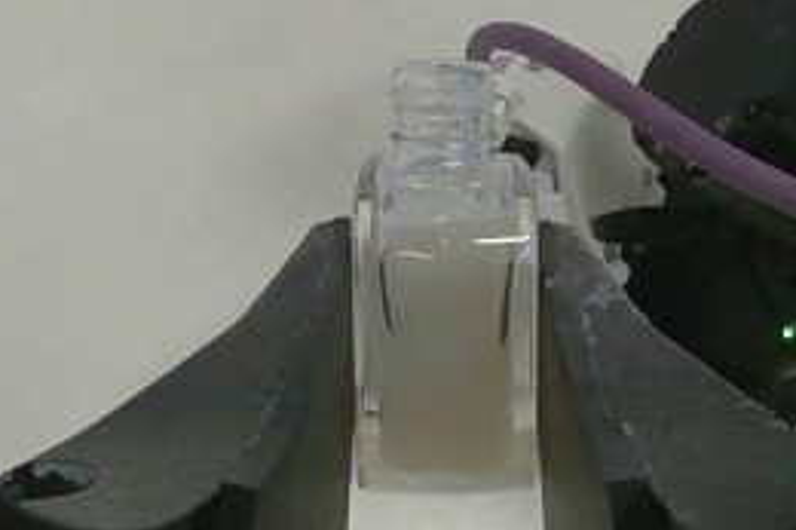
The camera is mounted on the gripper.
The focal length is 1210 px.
The bottle less wide than 0.8 cm?
no
Can you tell how far the bottle is from the camera? Use centimetres.
12.9 cm
Roughly how long would you say the bottle is? Use centimetres.
4.8 cm
